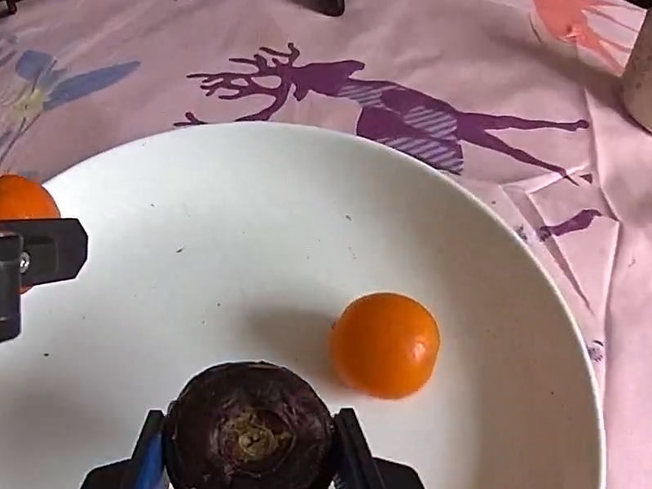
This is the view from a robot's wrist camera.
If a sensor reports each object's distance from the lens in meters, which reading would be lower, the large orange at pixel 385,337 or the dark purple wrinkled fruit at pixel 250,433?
the dark purple wrinkled fruit
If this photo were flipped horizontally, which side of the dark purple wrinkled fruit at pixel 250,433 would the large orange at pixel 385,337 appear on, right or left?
left
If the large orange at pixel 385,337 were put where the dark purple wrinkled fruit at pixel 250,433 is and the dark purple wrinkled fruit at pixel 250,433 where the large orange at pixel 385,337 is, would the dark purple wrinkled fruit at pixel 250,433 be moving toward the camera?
no
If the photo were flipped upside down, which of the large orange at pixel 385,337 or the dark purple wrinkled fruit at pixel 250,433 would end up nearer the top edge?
the dark purple wrinkled fruit
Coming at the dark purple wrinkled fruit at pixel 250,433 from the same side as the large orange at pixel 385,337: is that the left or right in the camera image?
right
